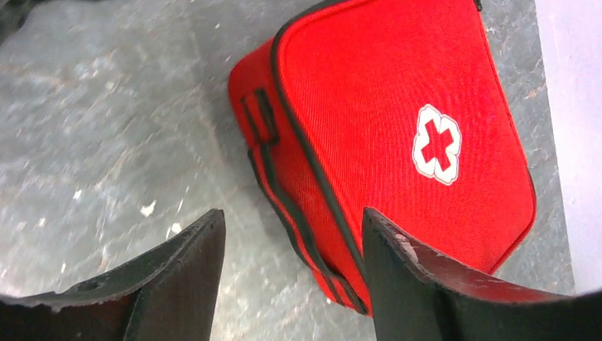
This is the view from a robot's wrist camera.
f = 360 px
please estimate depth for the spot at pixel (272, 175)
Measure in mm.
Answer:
That's 262 millimeters.
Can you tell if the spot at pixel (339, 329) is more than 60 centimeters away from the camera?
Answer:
no
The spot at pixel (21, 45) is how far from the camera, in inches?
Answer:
The camera is 8.8 inches from the spot at pixel (21, 45).
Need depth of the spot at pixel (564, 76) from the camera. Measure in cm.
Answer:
About 56.1 centimeters from the camera.
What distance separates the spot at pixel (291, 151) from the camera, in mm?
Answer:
234 millimeters.
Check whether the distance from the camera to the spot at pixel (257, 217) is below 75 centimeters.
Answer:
yes
